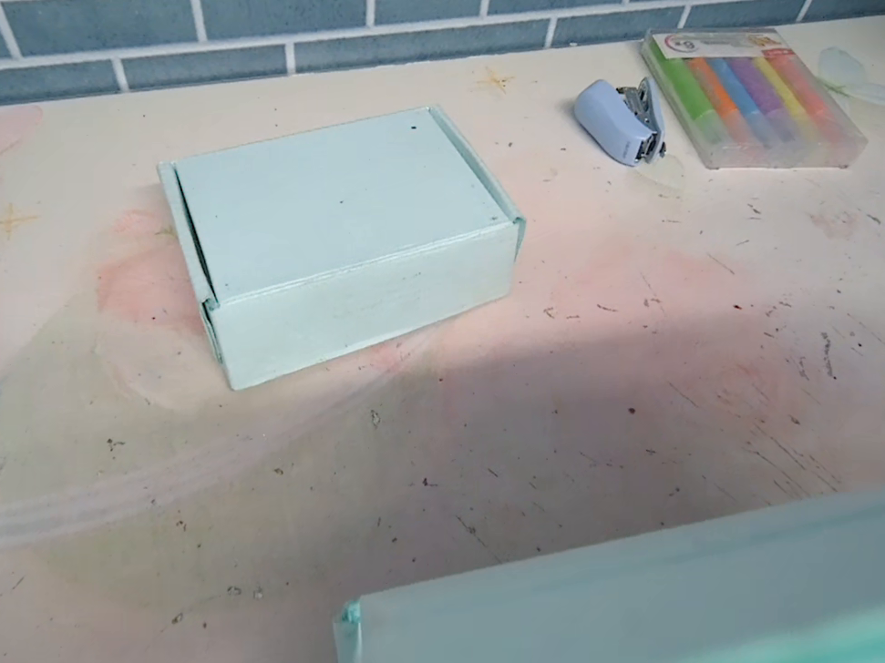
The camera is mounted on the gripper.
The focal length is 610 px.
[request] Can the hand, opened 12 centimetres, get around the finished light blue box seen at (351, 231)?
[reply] no
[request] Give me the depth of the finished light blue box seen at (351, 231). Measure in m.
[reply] 0.286 metres
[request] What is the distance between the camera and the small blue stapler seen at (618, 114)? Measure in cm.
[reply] 38.8 centimetres
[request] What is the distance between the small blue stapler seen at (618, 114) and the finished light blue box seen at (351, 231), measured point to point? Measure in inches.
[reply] 8.3 inches
